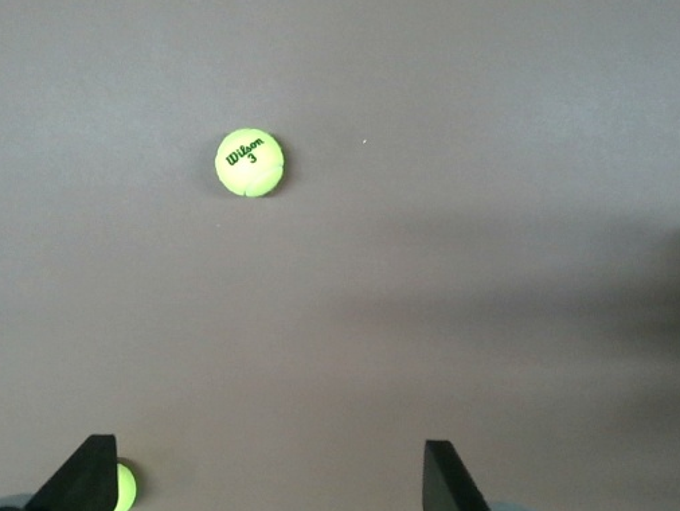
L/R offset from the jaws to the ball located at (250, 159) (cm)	4.2 to the left
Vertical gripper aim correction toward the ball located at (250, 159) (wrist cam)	up
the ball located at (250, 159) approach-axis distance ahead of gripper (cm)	35.8
